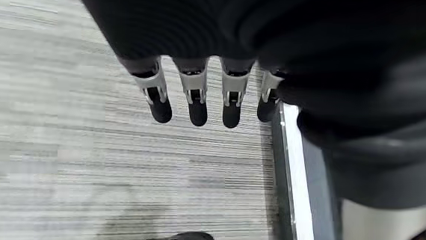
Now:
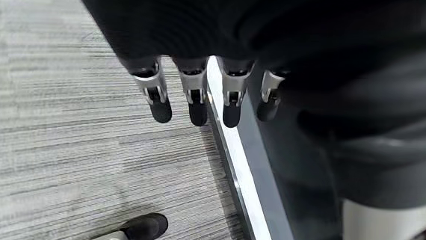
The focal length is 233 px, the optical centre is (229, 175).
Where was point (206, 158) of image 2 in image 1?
[263, 191]
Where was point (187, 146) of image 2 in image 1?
[247, 176]
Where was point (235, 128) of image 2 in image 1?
[303, 170]
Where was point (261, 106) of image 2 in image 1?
on the gripper
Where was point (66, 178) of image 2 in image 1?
[139, 181]
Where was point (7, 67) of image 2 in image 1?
[119, 79]
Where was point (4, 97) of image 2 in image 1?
[110, 103]
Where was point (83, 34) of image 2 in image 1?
hidden
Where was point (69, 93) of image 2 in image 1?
hidden
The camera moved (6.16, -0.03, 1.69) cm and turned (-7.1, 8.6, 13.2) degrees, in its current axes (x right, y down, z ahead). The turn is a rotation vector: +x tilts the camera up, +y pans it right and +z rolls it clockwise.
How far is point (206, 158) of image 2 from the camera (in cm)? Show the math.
Match in image 1: (263, 191)
Lens distortion: small
With the camera's turn undone = (263, 191) rotated by (7.1, -8.6, -13.2) degrees = (227, 158)
Shift in x = 227 - 206 = 21 px
Pixels from centre = 227 - 229 = -2 px
Depth = (focal length * move right - pixels from centre * move ahead) / shift = (233 * 6.16 - (-2) * 1.69) / 21 = (1435.28 - (-3.38)) / 21 = 1438.66 / 21 = 68.5 cm
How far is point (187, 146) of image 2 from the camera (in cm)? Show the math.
Match in image 1: (247, 176)
Lens distortion: small
With the camera's turn undone = (247, 176) rotated by (7.1, -8.6, -13.2) degrees = (209, 147)
Shift in x = 209 - 187 = 22 px
Pixels from centre = 209 - 229 = -20 px
Depth = (focal length * move right - pixels from centre * move ahead) / shift = (233 * 6.16 - (-20) * 1.69) / 22 = (1435.28 - (-33.8)) / 22 = 1469.08 / 22 = 66.8 cm
